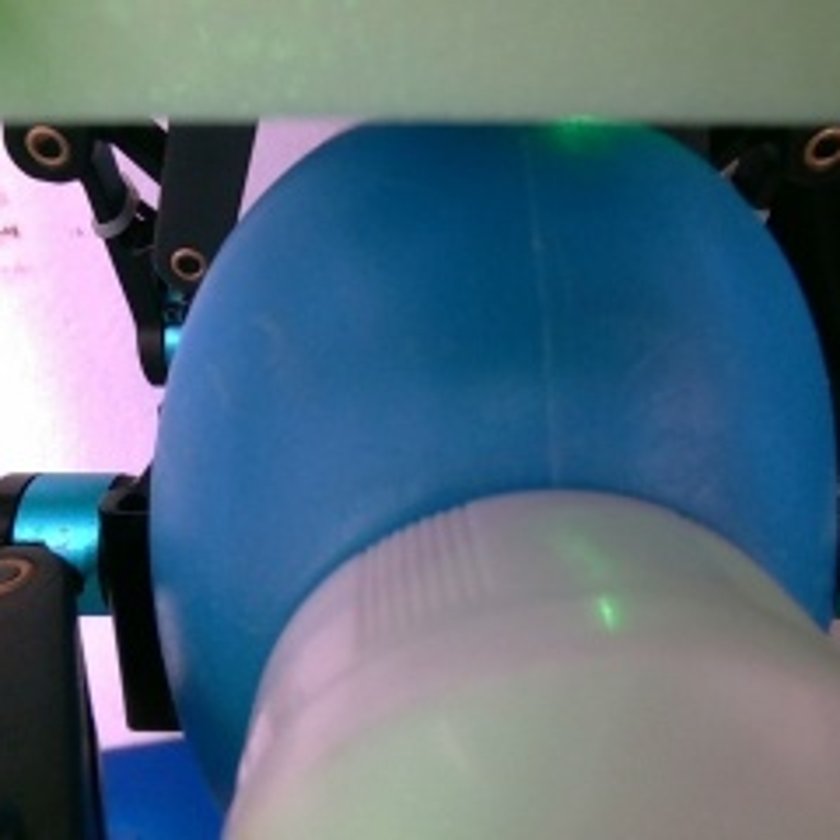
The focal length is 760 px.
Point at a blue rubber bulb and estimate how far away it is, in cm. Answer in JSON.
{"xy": [502, 320], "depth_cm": 7.7}
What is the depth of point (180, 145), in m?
0.098
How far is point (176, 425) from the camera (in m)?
0.088
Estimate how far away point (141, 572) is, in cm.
10.1
